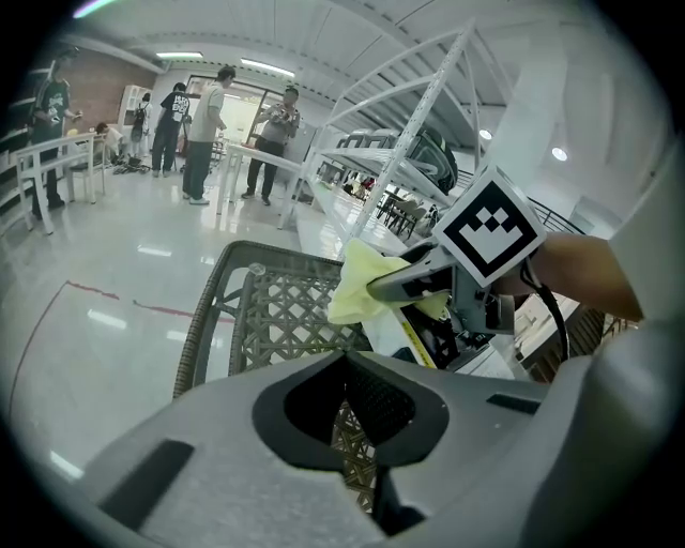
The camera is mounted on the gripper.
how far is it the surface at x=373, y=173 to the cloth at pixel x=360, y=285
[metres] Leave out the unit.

1.679

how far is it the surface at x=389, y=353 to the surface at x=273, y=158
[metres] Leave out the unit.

1.935

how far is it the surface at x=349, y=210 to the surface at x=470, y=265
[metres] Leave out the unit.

1.287

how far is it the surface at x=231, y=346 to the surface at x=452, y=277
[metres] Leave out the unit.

0.250

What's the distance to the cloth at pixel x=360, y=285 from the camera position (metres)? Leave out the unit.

0.211

